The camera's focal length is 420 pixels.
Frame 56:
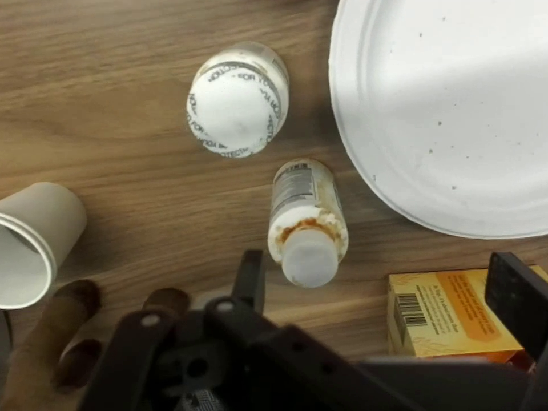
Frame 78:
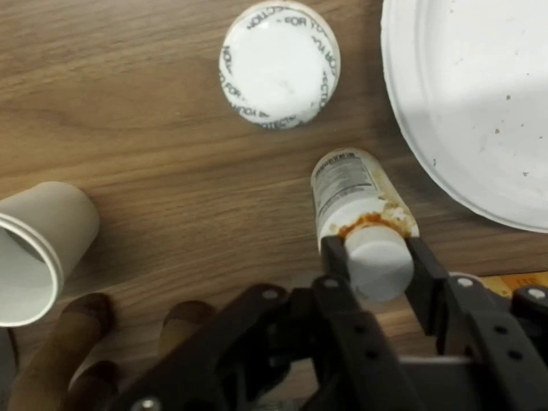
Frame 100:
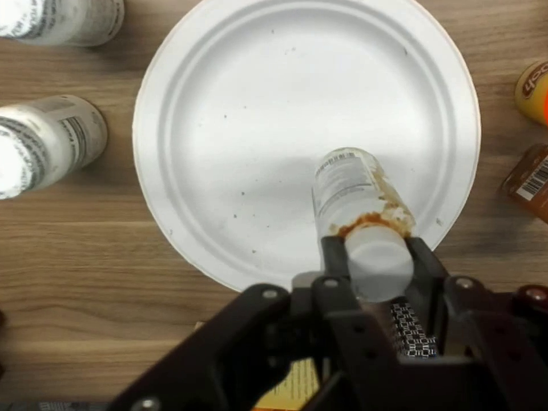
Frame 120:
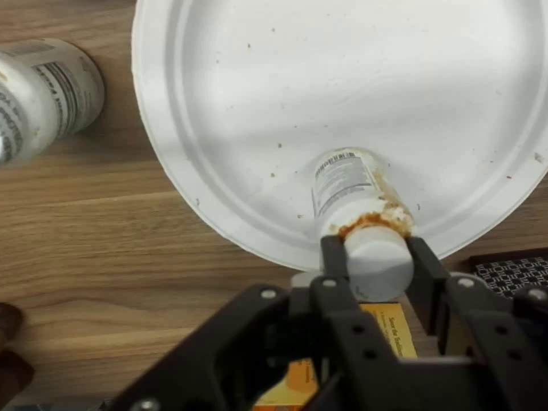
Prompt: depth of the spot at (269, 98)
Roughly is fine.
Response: 22 centimeters.

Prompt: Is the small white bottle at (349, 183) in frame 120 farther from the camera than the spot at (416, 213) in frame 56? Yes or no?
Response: No.

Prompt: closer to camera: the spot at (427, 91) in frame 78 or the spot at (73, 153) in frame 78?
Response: The spot at (427, 91) in frame 78.

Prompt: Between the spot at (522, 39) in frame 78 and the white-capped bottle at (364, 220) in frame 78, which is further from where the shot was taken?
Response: The spot at (522, 39) in frame 78.

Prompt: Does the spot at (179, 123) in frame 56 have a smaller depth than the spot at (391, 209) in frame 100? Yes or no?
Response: No.

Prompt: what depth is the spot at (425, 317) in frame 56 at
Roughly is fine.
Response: 26 centimeters.

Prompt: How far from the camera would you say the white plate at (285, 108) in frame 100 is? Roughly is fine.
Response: 27 centimeters.

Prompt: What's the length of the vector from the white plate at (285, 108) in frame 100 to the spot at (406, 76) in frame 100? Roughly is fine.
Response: 8 centimeters.

